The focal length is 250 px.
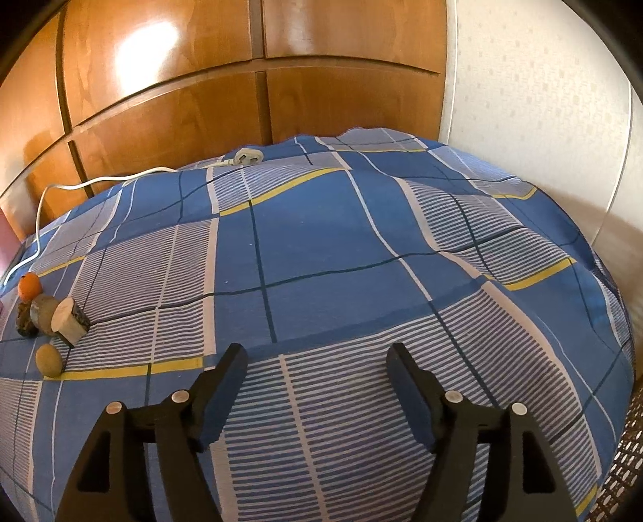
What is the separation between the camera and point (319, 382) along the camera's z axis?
112 mm

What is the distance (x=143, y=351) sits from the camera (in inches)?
4.81

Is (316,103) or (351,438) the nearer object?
(351,438)

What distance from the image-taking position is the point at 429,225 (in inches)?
7.45

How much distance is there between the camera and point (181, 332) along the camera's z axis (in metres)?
0.13

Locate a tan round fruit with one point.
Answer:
(49, 360)

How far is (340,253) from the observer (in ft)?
0.59

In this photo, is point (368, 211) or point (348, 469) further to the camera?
point (368, 211)

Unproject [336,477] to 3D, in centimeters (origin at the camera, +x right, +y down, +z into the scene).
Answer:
(0.9, 8.2, 7.8)

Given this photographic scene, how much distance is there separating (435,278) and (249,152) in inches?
10.83

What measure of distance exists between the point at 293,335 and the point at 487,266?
0.17m

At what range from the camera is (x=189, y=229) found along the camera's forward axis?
0.691 ft

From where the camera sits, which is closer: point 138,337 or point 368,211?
point 138,337

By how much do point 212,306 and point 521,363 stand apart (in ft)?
0.61

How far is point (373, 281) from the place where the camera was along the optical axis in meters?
0.16

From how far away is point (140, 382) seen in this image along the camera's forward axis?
0.352ft

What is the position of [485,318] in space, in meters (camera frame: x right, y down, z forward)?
(0.103, 0.023, 0.124)

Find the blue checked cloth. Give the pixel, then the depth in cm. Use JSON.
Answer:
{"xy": [322, 249], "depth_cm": 18.4}

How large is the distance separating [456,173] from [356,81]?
0.26m
